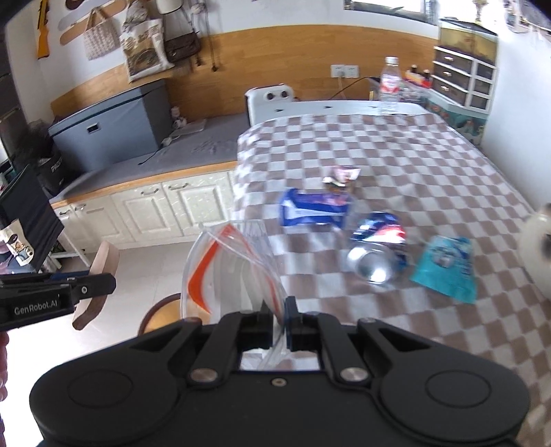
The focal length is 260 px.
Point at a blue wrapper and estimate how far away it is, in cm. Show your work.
Location: (299, 208)
Opposite edges: (280, 207), (348, 209)
Size in the image = √((348 - 280)² + (209 - 207)²) = 68 px
True size ≈ 10.8 cm
Depth = focal length × true size / size in the image = 260 × 10.8 / 68 = 41.3 cm
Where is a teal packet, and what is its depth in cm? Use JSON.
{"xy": [444, 267], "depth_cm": 29.3}
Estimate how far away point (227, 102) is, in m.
1.385
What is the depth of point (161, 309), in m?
0.609
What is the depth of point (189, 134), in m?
1.292
